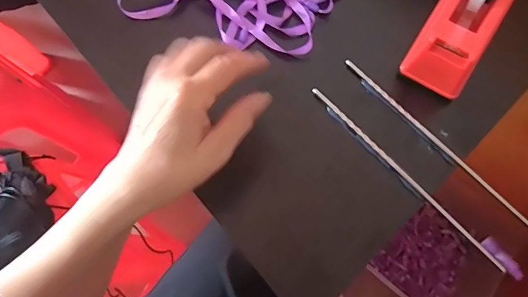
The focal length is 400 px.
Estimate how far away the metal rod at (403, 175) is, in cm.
36.8
